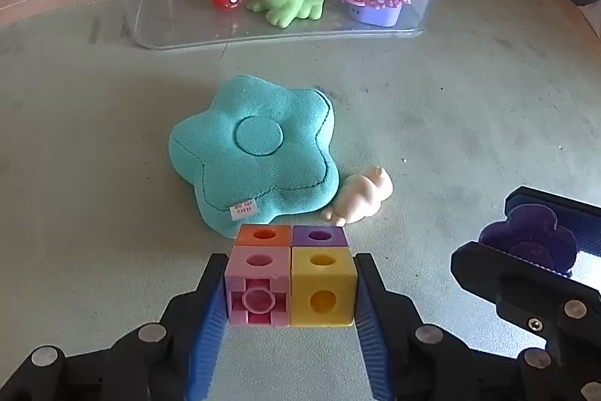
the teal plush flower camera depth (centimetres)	15.9
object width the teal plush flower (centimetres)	7.3
